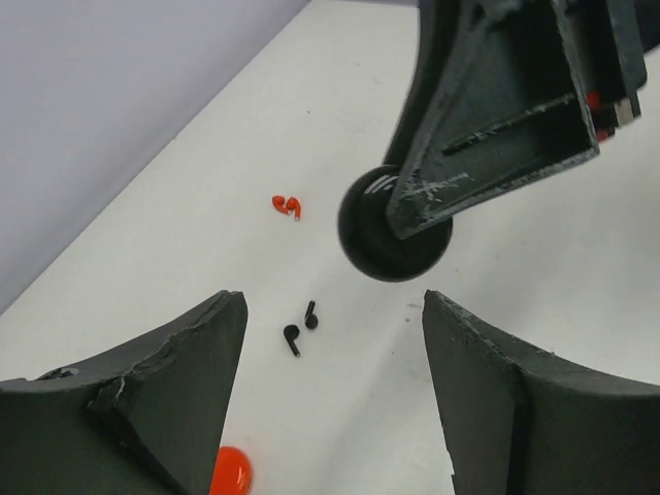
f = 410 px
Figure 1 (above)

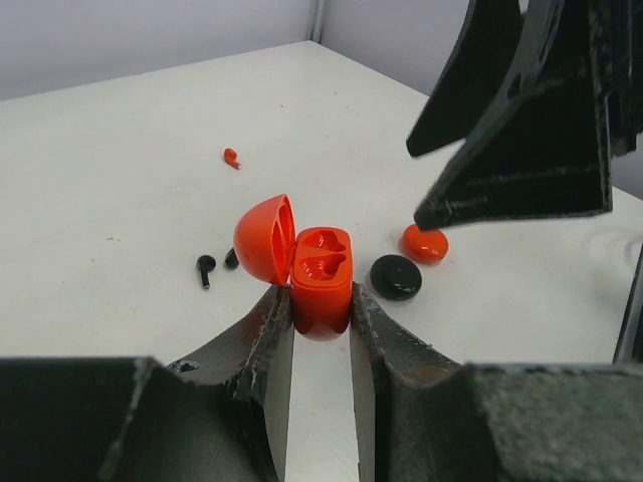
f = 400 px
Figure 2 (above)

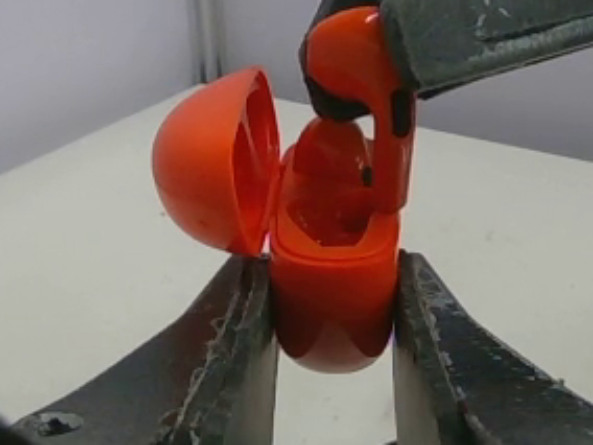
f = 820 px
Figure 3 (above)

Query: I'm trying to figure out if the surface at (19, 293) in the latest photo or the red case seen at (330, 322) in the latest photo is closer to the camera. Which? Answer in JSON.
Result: {"value": "red case seen at (330, 322) in the latest photo"}
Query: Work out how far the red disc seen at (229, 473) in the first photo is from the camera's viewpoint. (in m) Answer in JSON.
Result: {"value_m": 0.340}
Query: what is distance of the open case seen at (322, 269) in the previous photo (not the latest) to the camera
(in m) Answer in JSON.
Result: {"value_m": 0.134}
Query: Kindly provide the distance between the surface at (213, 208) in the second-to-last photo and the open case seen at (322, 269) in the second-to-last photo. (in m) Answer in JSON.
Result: {"value_m": 0.304}
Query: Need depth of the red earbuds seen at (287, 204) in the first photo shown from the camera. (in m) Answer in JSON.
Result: {"value_m": 0.498}
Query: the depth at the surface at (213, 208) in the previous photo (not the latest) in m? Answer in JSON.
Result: {"value_m": 0.412}
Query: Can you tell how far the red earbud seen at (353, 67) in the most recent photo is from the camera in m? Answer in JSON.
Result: {"value_m": 0.116}
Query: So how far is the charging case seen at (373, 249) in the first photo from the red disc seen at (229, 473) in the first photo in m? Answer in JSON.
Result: {"value_m": 0.281}
